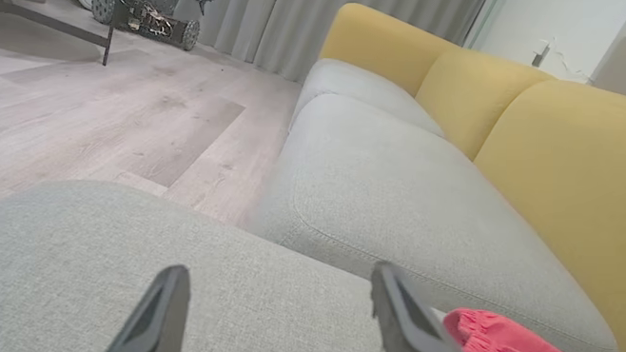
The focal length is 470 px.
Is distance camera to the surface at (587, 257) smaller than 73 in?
yep

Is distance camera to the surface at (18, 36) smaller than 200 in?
yep

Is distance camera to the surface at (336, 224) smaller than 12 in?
nope

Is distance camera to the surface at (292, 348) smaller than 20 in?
yep

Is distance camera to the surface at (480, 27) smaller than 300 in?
yep

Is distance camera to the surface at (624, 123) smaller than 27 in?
nope

